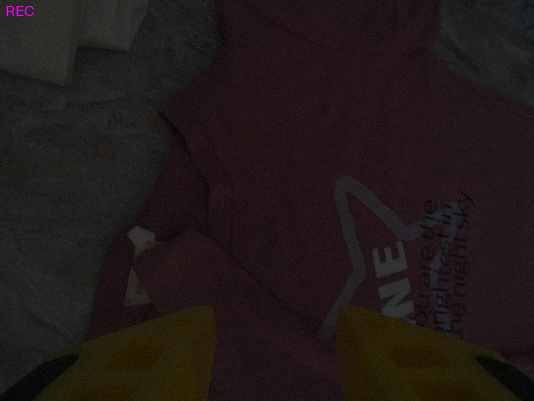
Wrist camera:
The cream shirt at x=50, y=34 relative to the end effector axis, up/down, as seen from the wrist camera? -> 7.7 cm up.
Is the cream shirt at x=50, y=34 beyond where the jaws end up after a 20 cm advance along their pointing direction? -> No.
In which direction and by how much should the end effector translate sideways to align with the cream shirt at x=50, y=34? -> 11.6 cm to the left.
